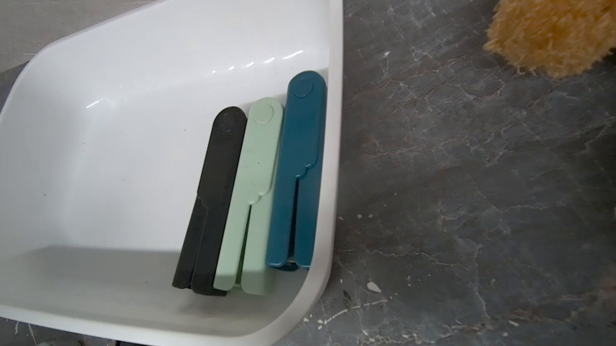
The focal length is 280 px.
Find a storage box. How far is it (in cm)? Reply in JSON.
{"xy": [79, 155], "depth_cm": 32.7}
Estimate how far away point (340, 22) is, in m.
0.163
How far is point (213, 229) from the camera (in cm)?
20.5
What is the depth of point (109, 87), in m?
0.302
